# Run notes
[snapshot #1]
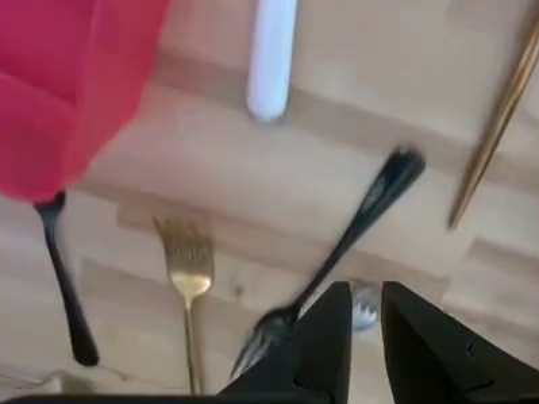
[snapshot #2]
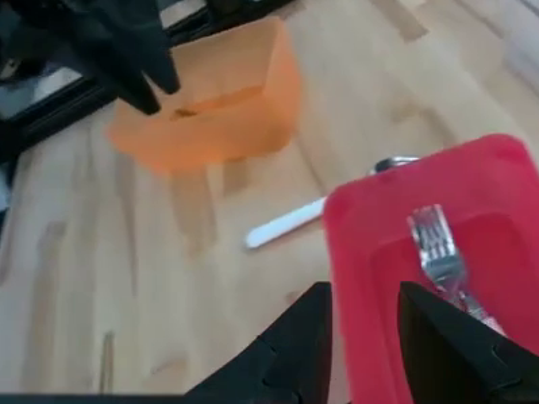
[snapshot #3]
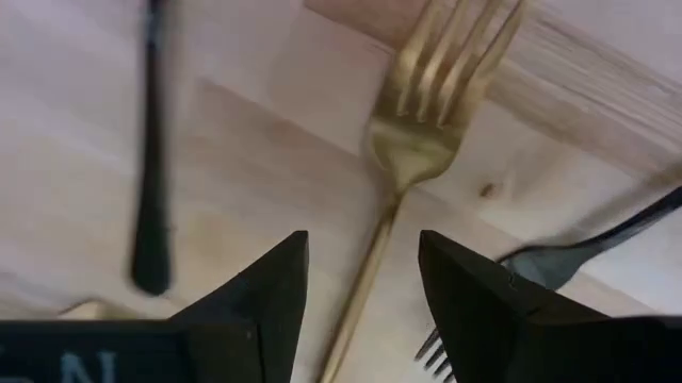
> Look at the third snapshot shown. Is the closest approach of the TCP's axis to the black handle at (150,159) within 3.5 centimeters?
Nope.
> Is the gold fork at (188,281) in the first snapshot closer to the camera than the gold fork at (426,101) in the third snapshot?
Nope.
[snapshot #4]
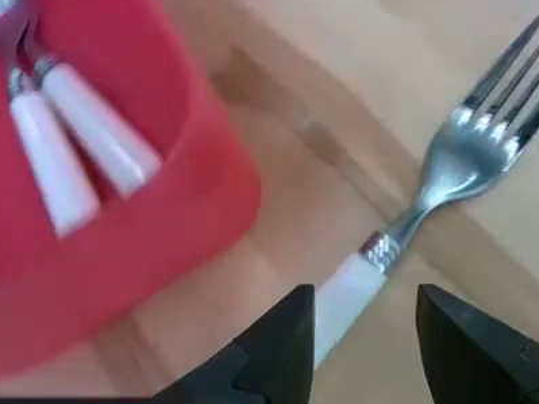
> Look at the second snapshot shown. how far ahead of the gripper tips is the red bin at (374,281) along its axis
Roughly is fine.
Around 18 centimeters.
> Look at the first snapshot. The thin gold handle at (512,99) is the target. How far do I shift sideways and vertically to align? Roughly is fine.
Right 7 centimeters, up 4 centimeters.
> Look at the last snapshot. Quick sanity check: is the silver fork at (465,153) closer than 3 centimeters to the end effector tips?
Nope.
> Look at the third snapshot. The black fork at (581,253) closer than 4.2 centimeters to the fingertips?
Nope.
